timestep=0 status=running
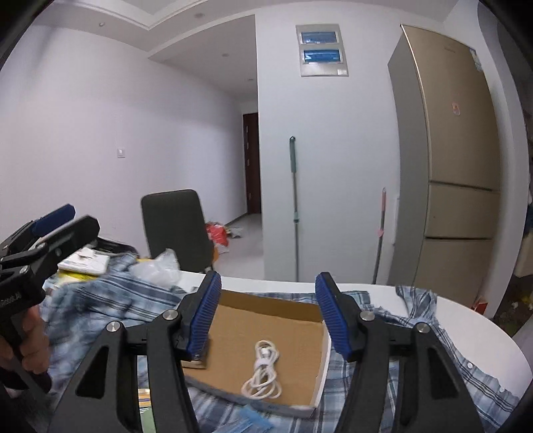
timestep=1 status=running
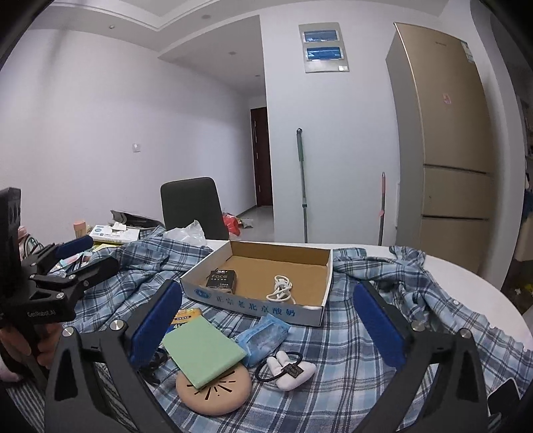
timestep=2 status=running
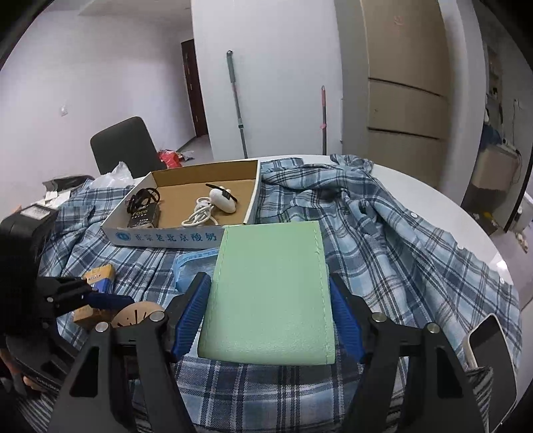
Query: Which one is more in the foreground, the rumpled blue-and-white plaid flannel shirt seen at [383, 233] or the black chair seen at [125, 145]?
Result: the rumpled blue-and-white plaid flannel shirt
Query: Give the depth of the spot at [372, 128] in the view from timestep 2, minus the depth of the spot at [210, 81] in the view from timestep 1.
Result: -1760 mm
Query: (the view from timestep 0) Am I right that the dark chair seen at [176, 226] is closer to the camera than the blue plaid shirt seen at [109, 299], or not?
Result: no
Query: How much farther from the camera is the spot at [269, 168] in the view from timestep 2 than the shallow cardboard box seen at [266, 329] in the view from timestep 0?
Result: 126 mm
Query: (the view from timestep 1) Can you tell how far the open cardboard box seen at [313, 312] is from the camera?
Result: 248 mm
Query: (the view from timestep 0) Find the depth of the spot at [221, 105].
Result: 3112 mm
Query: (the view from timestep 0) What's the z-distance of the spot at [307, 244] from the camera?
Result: 1411 mm
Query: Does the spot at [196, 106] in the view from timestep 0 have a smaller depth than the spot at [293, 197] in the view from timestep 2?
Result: no
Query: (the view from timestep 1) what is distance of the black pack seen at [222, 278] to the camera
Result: 356 mm
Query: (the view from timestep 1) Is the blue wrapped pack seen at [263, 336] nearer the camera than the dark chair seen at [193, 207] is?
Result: yes
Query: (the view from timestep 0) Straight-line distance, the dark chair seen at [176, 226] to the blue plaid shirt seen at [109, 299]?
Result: 779 mm
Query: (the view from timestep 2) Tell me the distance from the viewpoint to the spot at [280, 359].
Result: 80 mm
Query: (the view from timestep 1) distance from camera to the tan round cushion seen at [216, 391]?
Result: 147 mm
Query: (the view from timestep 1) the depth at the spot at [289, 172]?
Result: 1460 mm
